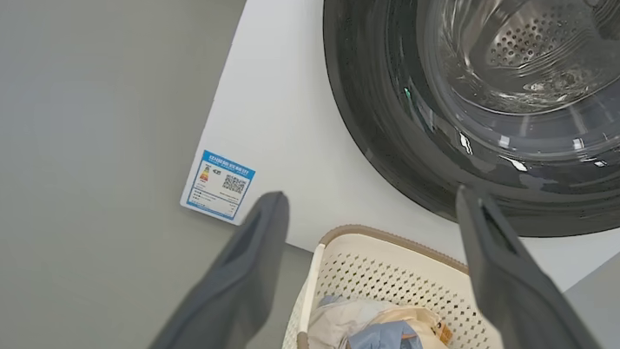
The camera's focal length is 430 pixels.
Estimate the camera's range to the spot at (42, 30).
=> 76.8 cm.
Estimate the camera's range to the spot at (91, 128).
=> 67.4 cm.
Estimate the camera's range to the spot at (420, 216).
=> 56.3 cm.
